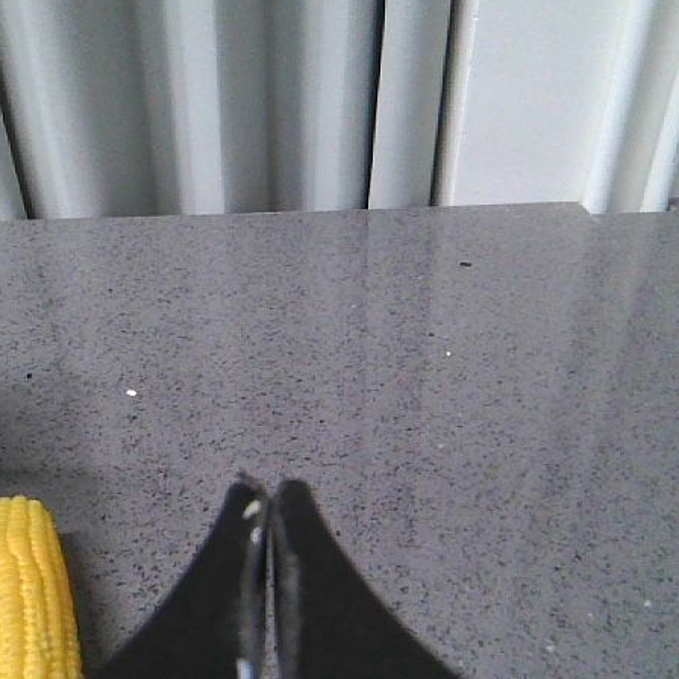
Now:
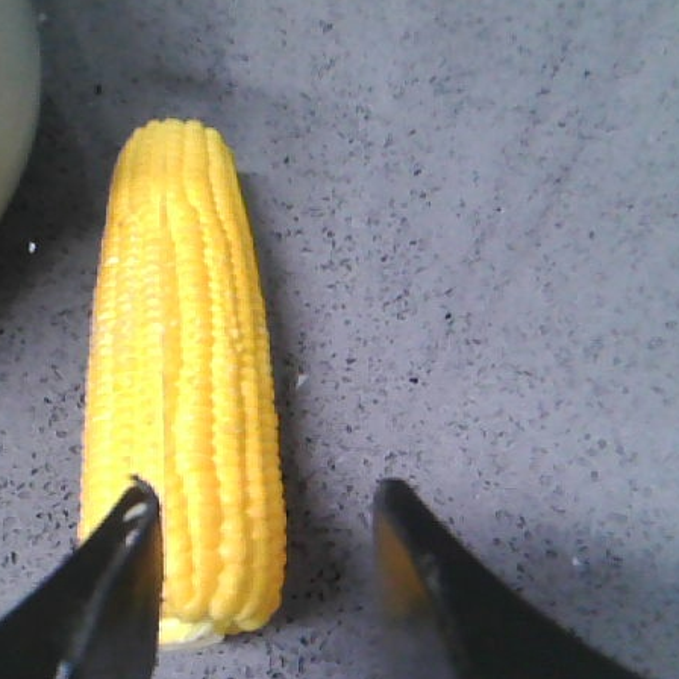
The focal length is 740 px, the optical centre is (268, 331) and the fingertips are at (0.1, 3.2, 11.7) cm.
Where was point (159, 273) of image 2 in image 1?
out of view
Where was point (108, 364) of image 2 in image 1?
out of view
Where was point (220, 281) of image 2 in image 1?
[33, 606]
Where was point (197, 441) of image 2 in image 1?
out of view
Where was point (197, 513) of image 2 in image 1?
out of view
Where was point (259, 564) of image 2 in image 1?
out of view
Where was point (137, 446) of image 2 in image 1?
out of view
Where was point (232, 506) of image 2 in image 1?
out of view
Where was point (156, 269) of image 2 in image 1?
out of view
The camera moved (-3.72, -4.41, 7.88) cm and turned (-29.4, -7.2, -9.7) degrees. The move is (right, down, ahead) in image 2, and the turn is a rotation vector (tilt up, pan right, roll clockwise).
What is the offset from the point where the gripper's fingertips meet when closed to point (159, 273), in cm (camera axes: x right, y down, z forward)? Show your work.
Same point in image 1: out of view, so can't triangulate
Depth by eye ~ 19.7 cm
Right of the camera = (x - centre x) * depth / focal length = (159 - 268) * 19.7 / 740 = -2.9 cm
Down from the camera = (y - centre y) * depth / focal length = (273 - 331) * 19.7 / 740 = -1.5 cm
From the fingertips = (right, down, depth) - fingertips = (-2.9, -1.5, 19.7) - (0.1, 3.2, 11.7) = (-3.0, -4.7, 8.0) cm
If I closed now, would that point be between the fingertips? no
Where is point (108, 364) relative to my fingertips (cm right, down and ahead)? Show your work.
Same point in image 1: out of view, so can't triangulate
Depth by eye ~ 19.1 cm
Right of the camera = (x - centre x) * depth / focal length = (108 - 268) * 19.1 / 740 = -4.1 cm
Down from the camera = (y - centre y) * depth / focal length = (364 - 331) * 19.1 / 740 = 0.9 cm
From the fingertips = (right, down, depth) - fingertips = (-4.1, 0.9, 19.1) - (0.1, 3.2, 11.7) = (-4.2, -2.3, 7.4) cm
If I closed now, would that point be between the fingertips? no
